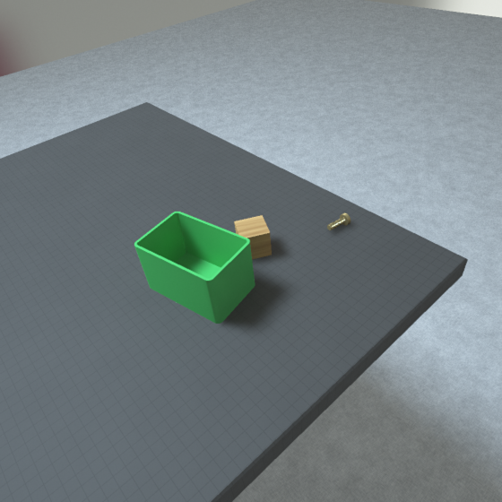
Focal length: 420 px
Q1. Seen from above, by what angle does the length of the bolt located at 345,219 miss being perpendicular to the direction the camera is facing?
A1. about 33 deg

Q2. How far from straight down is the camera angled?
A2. about 48 deg

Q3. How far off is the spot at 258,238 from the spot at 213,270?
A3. about 6.5 centimeters

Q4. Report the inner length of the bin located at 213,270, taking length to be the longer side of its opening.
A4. about 10.1 centimeters

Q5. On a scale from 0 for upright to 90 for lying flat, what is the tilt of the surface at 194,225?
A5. about 1 deg

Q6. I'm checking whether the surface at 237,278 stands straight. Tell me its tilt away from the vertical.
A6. about 0 deg

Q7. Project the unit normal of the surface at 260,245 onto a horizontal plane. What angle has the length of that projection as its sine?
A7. about 90 deg

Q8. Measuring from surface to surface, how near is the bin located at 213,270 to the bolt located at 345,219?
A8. about 12.2 centimeters

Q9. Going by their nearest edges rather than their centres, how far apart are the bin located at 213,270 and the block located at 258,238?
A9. about 2.2 centimeters

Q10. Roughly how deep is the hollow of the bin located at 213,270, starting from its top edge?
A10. about 6.2 centimeters

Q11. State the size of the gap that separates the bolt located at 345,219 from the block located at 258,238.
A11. about 7.8 centimeters

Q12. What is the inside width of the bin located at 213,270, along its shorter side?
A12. about 6.3 centimeters

